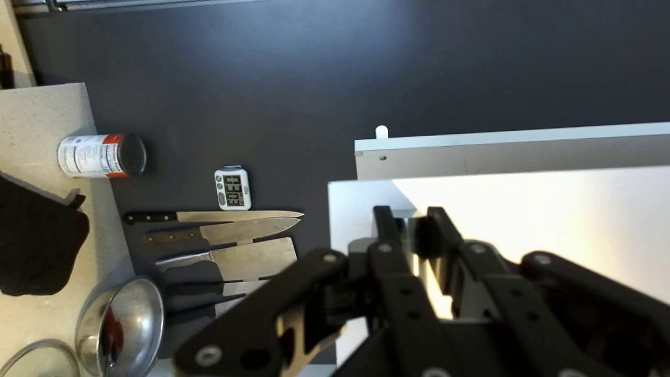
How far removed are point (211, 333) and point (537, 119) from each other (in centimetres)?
70.3

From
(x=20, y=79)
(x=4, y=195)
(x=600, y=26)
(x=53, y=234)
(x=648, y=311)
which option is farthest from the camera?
(x=20, y=79)

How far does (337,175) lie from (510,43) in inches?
14.40

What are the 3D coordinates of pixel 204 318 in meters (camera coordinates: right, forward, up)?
(-0.295, 0.849, -0.285)

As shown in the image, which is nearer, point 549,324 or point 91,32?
point 549,324

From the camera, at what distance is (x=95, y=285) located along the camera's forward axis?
71.0 centimetres

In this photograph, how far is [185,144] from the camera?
72.5cm

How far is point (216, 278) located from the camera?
32.17 inches

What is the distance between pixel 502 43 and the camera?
0.630 metres

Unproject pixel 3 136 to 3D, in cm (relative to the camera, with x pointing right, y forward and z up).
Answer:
(-47.2, 54.3, 7.6)

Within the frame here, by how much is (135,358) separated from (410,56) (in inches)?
29.84

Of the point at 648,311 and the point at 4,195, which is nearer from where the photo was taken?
the point at 648,311

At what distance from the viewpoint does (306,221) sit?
2.497 ft

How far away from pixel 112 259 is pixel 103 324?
0.143 meters

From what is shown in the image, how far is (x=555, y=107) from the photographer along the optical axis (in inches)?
25.76

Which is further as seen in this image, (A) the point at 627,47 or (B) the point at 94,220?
(B) the point at 94,220

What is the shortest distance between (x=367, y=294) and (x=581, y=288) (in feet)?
0.199

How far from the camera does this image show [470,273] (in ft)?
0.366

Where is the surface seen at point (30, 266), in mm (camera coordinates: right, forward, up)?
(-423, 529, -105)

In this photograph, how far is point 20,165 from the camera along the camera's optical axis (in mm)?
566

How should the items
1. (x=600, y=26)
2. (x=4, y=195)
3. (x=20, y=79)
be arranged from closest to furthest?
(x=4, y=195) < (x=600, y=26) < (x=20, y=79)

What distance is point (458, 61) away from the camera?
64.3cm

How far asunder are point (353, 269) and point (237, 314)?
42 mm
